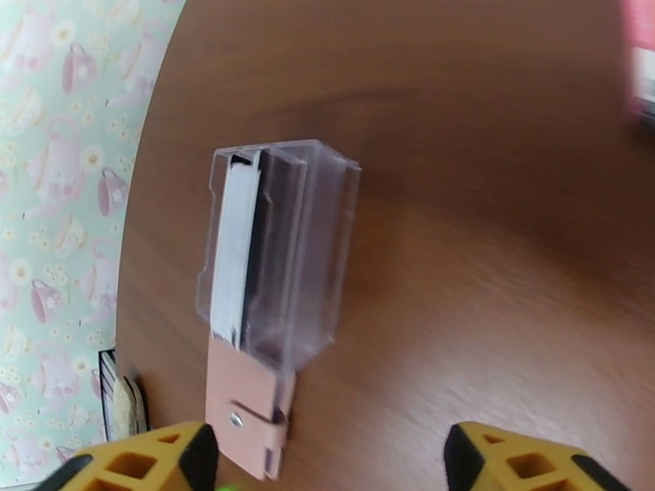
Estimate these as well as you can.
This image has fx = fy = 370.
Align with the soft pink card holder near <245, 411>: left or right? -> Left.
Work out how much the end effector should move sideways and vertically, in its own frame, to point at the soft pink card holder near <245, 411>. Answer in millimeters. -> 71 millimeters to the left, 127 millimeters down.
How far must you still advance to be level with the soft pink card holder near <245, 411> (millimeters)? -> 104 millimeters.
